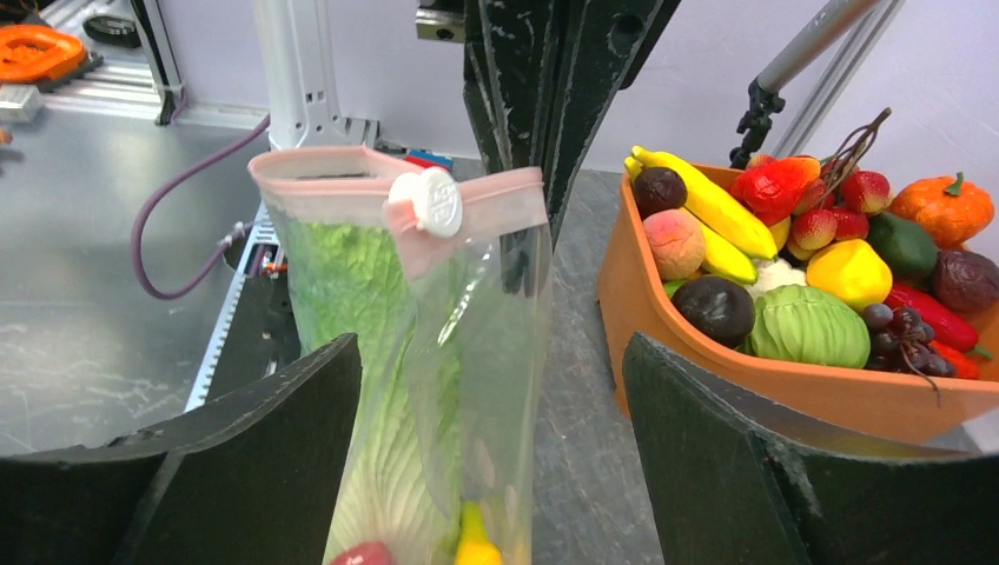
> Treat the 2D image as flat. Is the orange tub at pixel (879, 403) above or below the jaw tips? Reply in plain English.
In the 2D image, the orange tub at pixel (879, 403) is below the jaw tips.
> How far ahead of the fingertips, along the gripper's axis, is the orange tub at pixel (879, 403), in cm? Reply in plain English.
The orange tub at pixel (879, 403) lies ahead of the gripper tips, along the gripper axis, by 11 centimeters.
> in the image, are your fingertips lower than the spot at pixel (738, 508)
No.
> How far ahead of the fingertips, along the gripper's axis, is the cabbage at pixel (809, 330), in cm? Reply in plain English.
The cabbage at pixel (809, 330) lies ahead of the gripper tips, along the gripper axis, by 14 centimeters.
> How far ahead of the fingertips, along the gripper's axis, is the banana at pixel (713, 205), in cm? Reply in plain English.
The banana at pixel (713, 205) lies ahead of the gripper tips, along the gripper axis, by 29 centimeters.
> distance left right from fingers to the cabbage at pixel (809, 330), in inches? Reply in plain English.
To be in line with the cabbage at pixel (809, 330), the fingertips should slide 10 inches to the right.
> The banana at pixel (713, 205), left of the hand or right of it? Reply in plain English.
With the gripper as reference, the banana at pixel (713, 205) sits to the right.
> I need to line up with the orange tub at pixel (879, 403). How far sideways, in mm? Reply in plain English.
Taken left-right from the claw, the orange tub at pixel (879, 403) is located 318 millimeters to the right.
